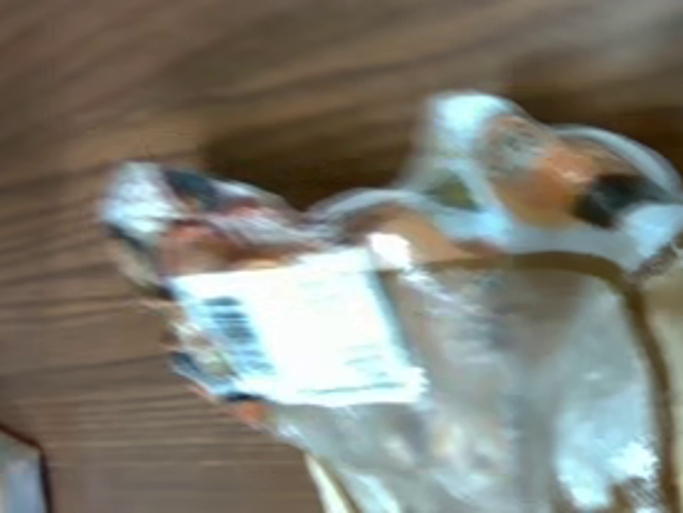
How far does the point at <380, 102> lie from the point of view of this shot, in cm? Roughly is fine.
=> 19 centimetres
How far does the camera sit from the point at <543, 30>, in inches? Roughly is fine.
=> 7 inches
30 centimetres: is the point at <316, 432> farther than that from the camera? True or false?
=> false
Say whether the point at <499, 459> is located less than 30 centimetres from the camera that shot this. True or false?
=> true
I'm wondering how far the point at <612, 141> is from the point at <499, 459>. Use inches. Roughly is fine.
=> 3 inches
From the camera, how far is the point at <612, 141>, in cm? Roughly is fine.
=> 16 centimetres
